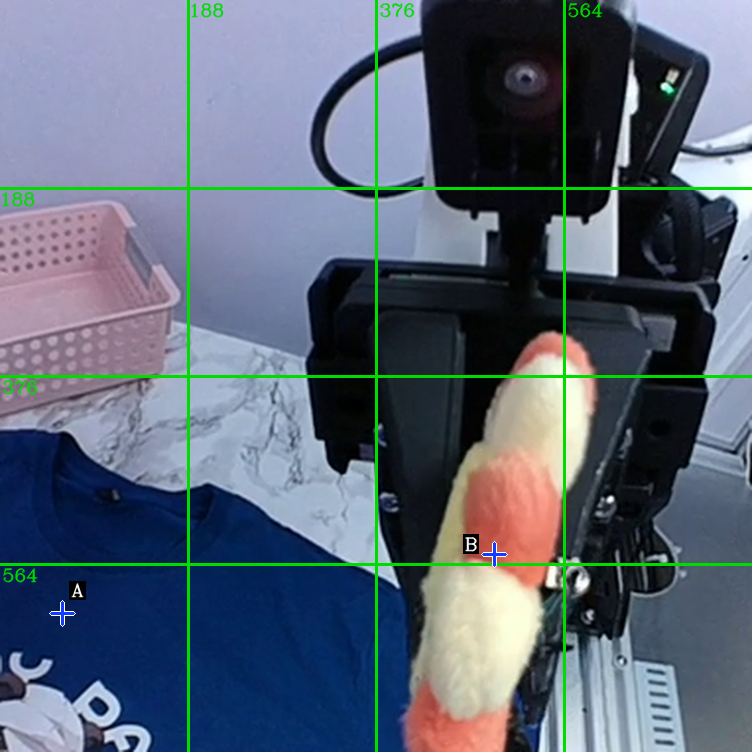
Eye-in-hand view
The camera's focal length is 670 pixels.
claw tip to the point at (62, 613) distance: 0.397 m
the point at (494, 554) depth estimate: 0.065 m
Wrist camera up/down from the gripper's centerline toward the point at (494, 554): up
